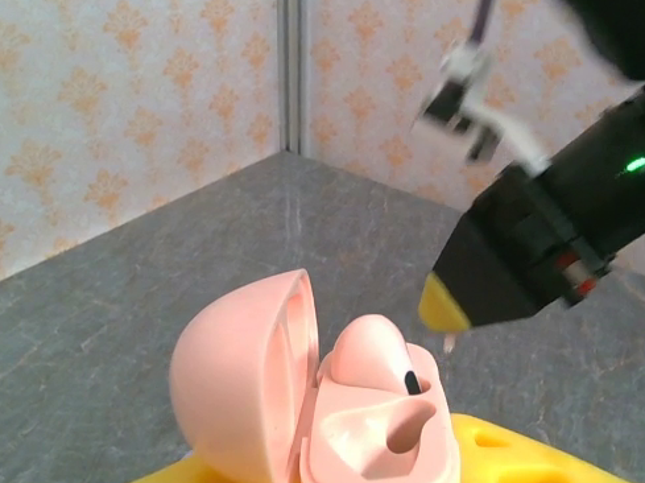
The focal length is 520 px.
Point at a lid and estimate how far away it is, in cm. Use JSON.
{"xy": [245, 355], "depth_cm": 5.9}
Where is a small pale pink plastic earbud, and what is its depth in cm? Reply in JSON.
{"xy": [369, 358], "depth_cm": 8.1}
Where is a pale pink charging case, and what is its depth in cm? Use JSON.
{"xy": [269, 420], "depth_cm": 5.7}
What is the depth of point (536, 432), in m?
0.437
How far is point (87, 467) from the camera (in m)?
0.378
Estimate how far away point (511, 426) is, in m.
0.440
